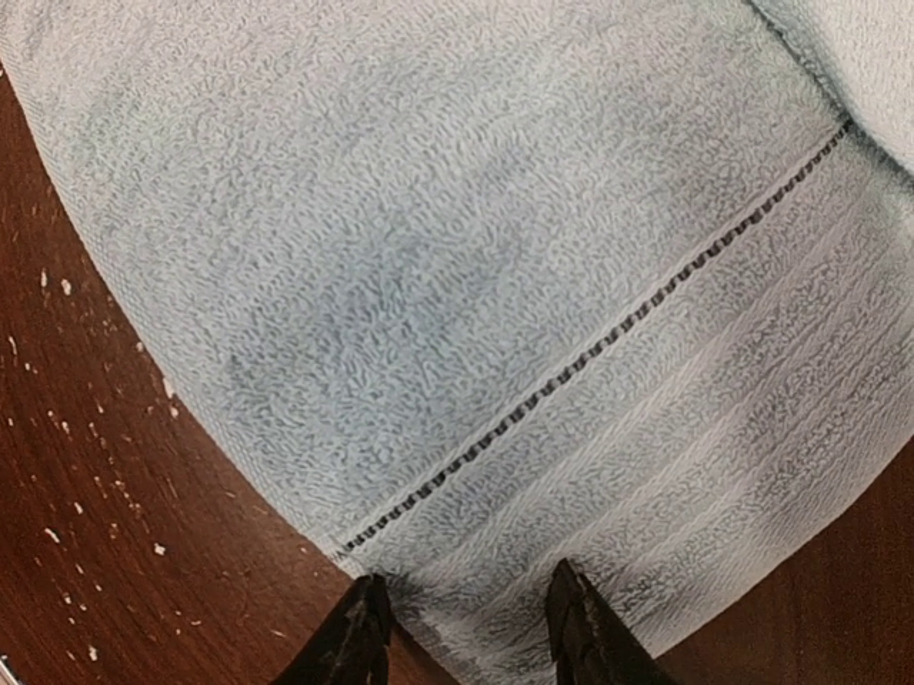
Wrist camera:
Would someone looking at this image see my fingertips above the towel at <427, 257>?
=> No
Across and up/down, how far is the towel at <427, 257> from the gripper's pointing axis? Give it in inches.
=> 0.3 left, 2.6 up
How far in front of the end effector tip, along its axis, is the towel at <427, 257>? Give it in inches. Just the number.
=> 0.8
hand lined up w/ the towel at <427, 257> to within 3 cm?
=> No
